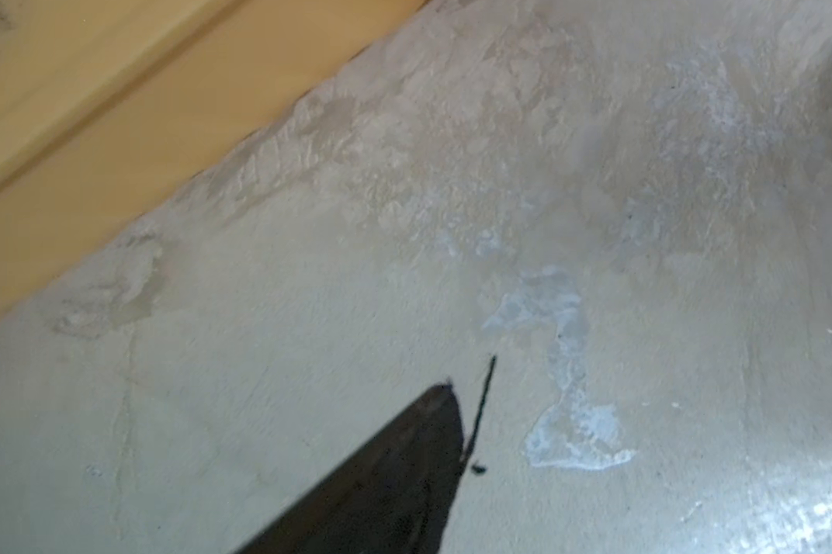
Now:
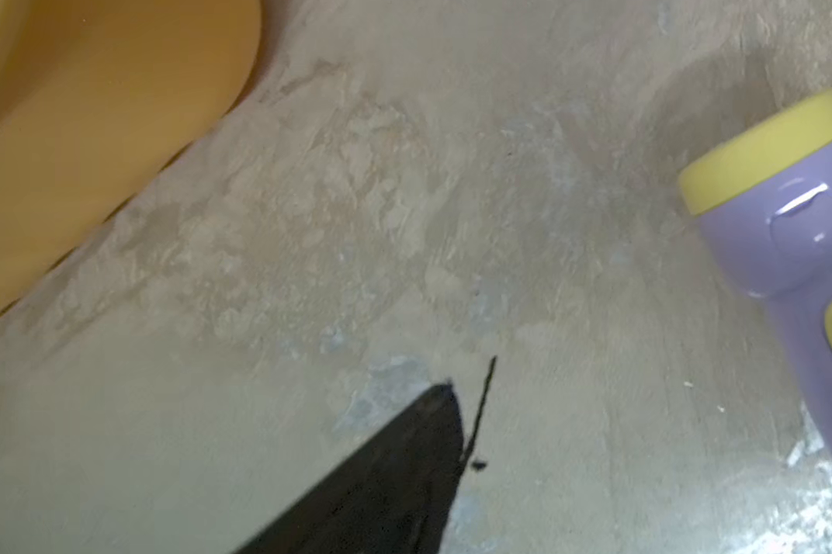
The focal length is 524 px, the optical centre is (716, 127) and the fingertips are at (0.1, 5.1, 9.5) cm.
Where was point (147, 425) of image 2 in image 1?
[311, 299]
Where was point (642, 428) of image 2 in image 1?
[781, 368]
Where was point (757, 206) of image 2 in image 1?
out of view
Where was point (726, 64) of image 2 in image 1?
out of view
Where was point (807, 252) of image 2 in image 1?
out of view
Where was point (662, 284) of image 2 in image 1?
[813, 231]
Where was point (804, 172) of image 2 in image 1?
out of view
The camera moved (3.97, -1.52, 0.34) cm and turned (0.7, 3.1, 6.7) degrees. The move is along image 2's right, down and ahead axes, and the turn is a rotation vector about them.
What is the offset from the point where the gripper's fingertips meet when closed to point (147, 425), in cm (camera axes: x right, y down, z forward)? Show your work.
In image 1: (311, 299)
Lens distortion: small
Corrected for the turn = (311, 299) rotated by (-0.7, -3.1, -6.7) degrees = (286, 364)
Parallax in x = 286 - 147 = 139 px
Pixels from centre = 286 - 716 = -430 px
Depth = (focal length · move right - pixels from centre · move ahead) / parallax = (524 · 3.97 - (-430) · 0.34) / 139 = (2080.28 - (-146.2)) / 139 = 2226.48 / 139 = 16.0 cm
Right of the camera ≈ -17.4 cm
Down from the camera ≈ 8.5 cm
Offset = (right, down, depth) - fingertips = (-17.4, 8.5, 16.0) - (0.1, 5.1, 9.5) = (-17.5, 3.4, 6.5) cm
Between the fingers? no
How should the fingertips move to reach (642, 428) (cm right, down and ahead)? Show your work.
In image 1: (781, 368)
Lens distortion: small
Corrected for the turn = (781, 368) rotated by (-0.7, -3.1, -6.7) degrees = (781, 367)
Parallax in x = 781 - 642 = 139 px
Pixels from centre = 781 - 716 = 65 px
Depth = (focal length · move right - pixels from centre · move ahead) / parallax = (524 · 3.97 - 65 · 0.34) / 139 = (2080.28 - 22.1) / 139 = 2058.18 / 139 = 14.8 cm
Right of the camera ≈ -2.1 cm
Down from the camera ≈ 8.0 cm
Offset = (right, down, depth) - fingertips = (-2.1, 8.0, 14.8) - (0.1, 5.1, 9.5) = (-2.2, 2.9, 5.3) cm
Between the fingers? no
